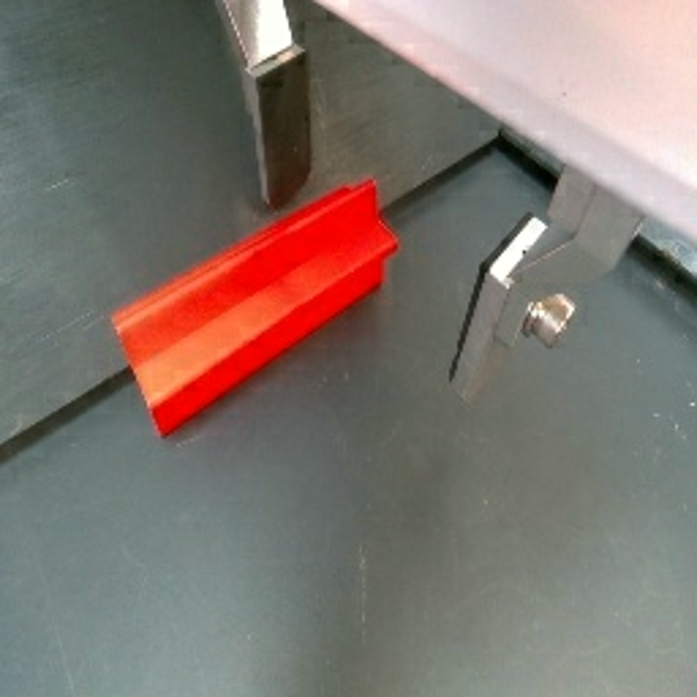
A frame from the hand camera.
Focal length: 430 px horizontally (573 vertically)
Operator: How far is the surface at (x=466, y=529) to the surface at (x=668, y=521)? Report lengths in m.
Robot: I get 0.069 meters.
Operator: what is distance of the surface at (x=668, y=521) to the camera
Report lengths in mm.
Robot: Its depth is about 140 millimeters.
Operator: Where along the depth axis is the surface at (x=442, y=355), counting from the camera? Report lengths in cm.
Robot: 16.9 centimeters or so.
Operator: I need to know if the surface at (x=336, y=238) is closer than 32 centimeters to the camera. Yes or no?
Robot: yes
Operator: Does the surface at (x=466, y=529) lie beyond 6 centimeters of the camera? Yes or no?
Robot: yes
